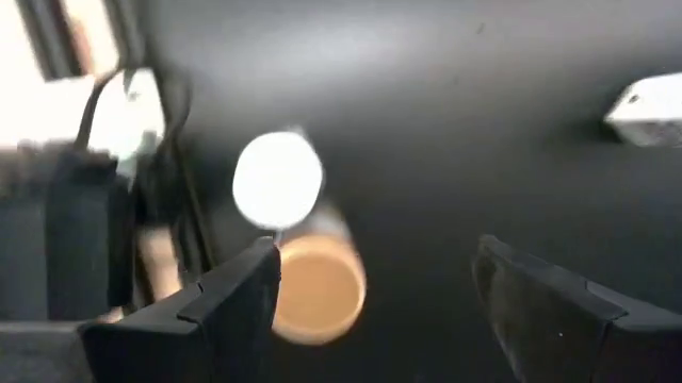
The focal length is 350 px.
How far to the left or right of where the gripper is pointing is the brown-lidded jar at 318,287 (mm)?
25 mm left

Estimate how far from the lens the brown-lidded jar at 318,287 is. Report lengths in mm.
189 mm

How much up or down, in gripper terms, separates the jaws' aim from the brown-lidded jar at 318,287 (mm)?
56 mm down

